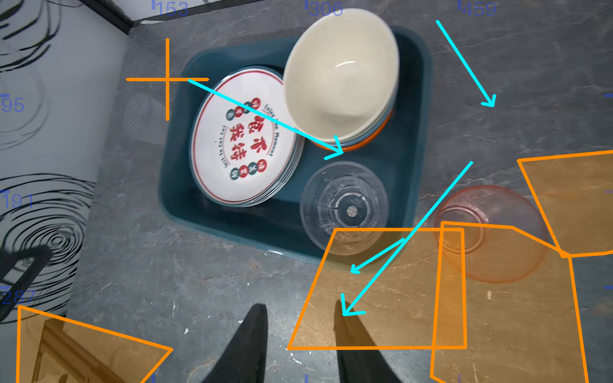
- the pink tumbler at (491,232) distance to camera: 0.233 m.
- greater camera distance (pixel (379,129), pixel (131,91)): Pixel (131,91).
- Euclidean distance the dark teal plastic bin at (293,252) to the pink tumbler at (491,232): 0.218 m.
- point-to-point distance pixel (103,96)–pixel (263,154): 0.555 m.
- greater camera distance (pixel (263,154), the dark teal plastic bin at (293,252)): Pixel (263,154).
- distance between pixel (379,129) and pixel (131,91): 0.586 m.
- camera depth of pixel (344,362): 0.073 m.
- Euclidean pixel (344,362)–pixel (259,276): 0.277 m.
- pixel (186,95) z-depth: 0.346 m.
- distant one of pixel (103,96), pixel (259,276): Pixel (103,96).
